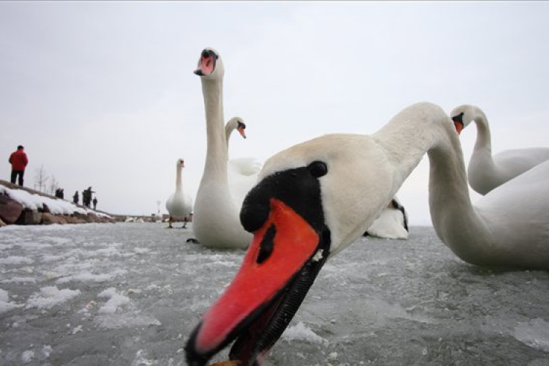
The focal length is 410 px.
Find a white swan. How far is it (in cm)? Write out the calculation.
Pixel: (214, 174)
Edge pixels: (208, 48), (220, 247)
Size in the image = sqrt((220 - 208)^2 + (247 - 48)^2) = 199 px
Actual size ≈ 80.0 cm
Distance from the camera = focal length * actual size / size in the image = 410 * 80.0 / 199 = 164.8 cm
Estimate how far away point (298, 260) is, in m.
0.50
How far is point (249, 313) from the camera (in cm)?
44.9
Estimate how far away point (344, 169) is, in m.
0.59
